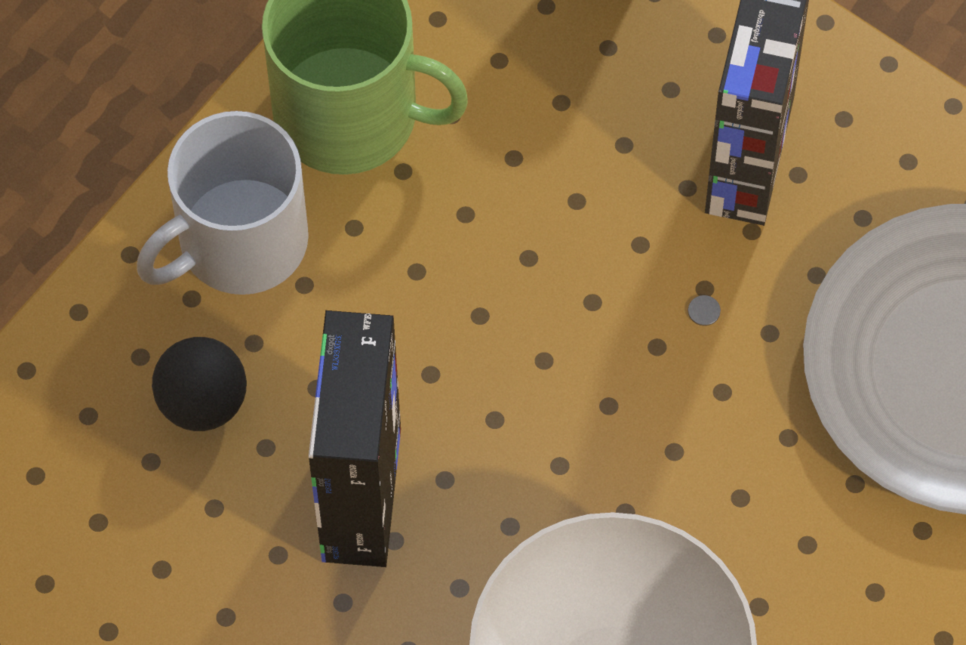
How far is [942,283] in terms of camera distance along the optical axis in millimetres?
2277

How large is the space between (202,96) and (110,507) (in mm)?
974

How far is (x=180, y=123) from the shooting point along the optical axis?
3138 mm

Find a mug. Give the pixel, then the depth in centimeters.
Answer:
[348, 58], 234.3 centimeters

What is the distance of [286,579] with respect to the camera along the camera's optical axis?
7.229 feet

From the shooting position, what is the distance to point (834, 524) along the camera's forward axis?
7.271ft

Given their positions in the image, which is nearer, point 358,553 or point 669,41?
point 358,553

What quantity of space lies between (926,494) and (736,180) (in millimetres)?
222

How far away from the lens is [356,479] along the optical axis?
2.082m

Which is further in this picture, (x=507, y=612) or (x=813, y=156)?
(x=813, y=156)

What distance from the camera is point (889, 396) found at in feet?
7.368

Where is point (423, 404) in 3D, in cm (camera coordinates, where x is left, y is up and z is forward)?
(3.6, -5.0, 225.0)

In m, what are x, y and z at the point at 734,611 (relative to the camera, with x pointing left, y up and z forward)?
(-0.145, -0.167, 2.145)

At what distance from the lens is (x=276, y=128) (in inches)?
87.62

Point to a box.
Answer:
(355,438)

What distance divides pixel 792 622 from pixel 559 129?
354 mm

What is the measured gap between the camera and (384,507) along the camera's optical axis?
7.032 feet

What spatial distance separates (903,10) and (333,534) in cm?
117.7
